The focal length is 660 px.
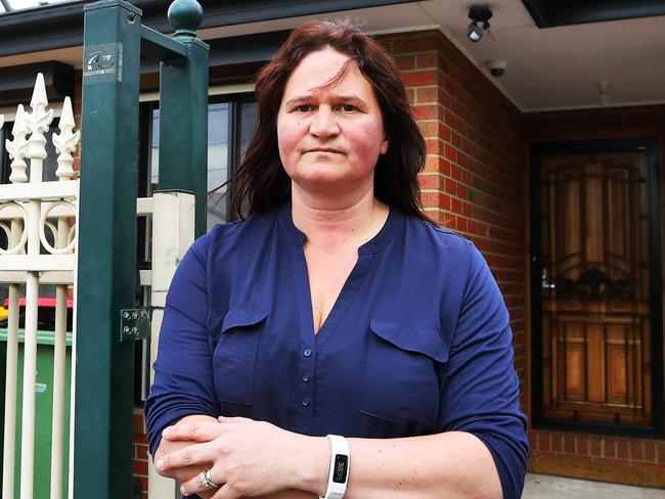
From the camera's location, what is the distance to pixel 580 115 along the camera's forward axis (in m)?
5.30

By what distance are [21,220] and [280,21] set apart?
1902mm

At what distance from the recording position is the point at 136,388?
13.9ft

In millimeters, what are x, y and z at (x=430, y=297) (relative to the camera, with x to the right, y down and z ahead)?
(208, 101, 1410)

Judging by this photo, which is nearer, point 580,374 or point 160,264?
point 160,264

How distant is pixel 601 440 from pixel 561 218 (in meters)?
1.77

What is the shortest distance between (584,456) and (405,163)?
4.36m

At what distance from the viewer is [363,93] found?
4.84 feet

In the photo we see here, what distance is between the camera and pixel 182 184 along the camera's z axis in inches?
77.2

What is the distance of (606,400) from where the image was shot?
5.29 m

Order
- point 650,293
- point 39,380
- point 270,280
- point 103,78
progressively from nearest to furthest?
point 270,280
point 103,78
point 39,380
point 650,293

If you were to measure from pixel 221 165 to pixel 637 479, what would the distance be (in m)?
3.85

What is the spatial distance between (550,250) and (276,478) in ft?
15.3

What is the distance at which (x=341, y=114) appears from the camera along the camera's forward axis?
4.79 feet

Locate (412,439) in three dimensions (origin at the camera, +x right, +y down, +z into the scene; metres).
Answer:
(0.16, 0.37, 1.30)

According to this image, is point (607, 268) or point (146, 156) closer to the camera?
point (146, 156)

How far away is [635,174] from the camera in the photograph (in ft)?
17.2

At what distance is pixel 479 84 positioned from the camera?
14.0 feet

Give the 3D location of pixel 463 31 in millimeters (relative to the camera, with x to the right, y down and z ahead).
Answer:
(706, -1174, 3566)

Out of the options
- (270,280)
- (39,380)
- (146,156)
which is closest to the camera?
(270,280)

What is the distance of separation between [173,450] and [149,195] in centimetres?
301

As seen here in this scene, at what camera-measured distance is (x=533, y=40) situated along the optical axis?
3.73 m

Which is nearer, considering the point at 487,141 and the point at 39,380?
the point at 39,380
